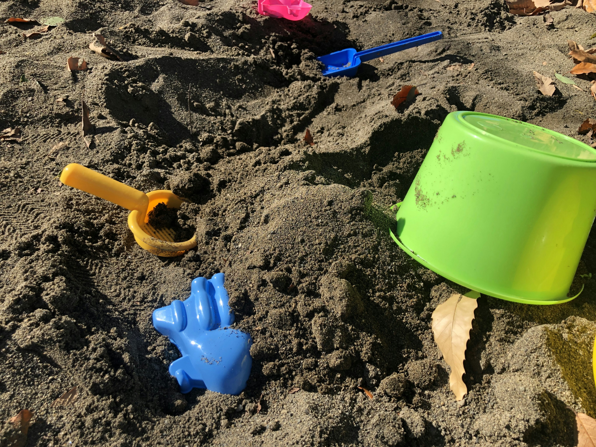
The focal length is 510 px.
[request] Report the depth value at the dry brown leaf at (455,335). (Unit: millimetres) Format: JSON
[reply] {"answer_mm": 468}
